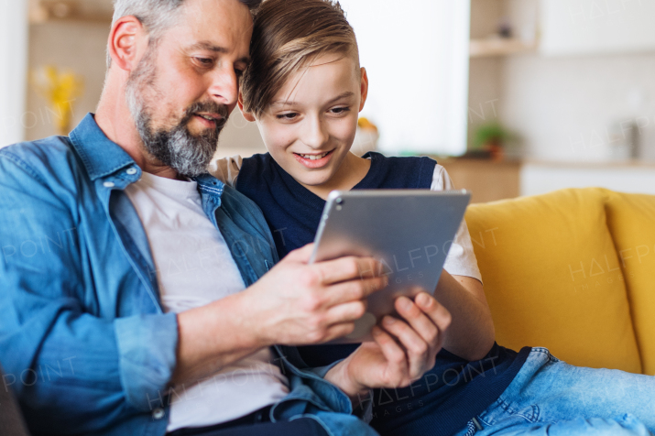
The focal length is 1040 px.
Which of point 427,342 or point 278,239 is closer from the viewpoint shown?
point 427,342

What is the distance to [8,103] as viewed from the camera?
5435 mm

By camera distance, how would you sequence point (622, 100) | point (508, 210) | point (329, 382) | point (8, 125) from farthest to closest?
point (622, 100) → point (8, 125) → point (508, 210) → point (329, 382)

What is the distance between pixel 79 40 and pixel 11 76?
0.45 meters

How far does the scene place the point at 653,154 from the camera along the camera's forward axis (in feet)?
21.0

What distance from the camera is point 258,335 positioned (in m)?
1.28

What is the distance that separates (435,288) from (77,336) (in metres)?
0.49

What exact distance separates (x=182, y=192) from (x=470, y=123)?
5671 millimetres

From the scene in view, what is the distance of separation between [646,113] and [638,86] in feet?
0.58

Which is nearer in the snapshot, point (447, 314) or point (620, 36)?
point (447, 314)

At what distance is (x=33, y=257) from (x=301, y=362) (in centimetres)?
49

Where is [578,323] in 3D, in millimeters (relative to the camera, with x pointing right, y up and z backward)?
(511, -215, -2101)

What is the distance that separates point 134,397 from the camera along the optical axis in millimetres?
1254

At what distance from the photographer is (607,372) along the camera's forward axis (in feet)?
5.59

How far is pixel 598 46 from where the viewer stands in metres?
6.20

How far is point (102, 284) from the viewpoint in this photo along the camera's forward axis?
1.37m

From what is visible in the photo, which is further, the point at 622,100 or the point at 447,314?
the point at 622,100

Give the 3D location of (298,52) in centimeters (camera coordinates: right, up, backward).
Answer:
(-5, 26, -162)

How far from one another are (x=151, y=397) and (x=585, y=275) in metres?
1.14

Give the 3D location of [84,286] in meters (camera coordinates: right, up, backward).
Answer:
(-0.32, -0.09, -1.37)

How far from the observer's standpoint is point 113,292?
137cm

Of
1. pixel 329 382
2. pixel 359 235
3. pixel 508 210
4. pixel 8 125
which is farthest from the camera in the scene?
pixel 8 125

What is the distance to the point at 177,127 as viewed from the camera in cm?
153
